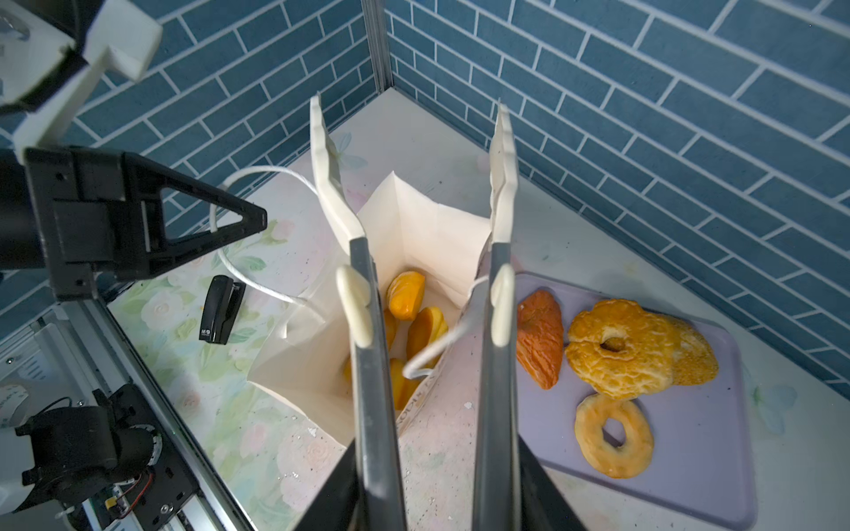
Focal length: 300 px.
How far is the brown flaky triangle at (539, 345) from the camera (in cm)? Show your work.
Real size ≈ 14.6 cm
Endpoints: (538, 385), (541, 289)
Apparent size = √((541 - 538)² + (385 - 289)²) = 96 px
Depth = focal length × real size / apparent size = 300 × 14.6 / 96 = 45.6 cm
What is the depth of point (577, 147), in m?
0.531
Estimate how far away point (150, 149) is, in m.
0.489
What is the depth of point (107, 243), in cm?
14.6
